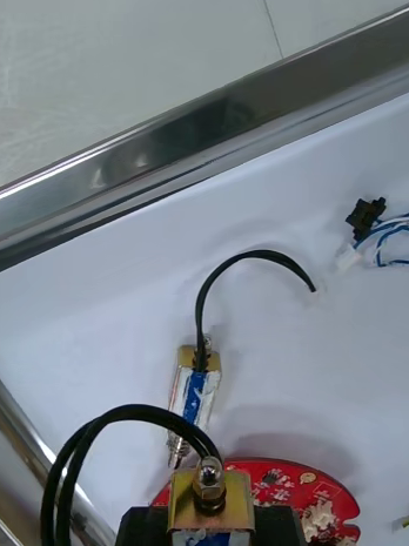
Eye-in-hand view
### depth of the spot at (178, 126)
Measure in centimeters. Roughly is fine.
about 12 centimeters

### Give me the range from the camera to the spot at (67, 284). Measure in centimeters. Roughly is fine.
about 16 centimeters

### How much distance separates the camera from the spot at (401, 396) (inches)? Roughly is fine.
about 7 inches

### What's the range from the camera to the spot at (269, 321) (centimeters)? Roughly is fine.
about 17 centimeters

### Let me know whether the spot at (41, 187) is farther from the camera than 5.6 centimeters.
yes

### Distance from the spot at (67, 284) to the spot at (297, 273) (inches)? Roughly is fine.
about 3 inches

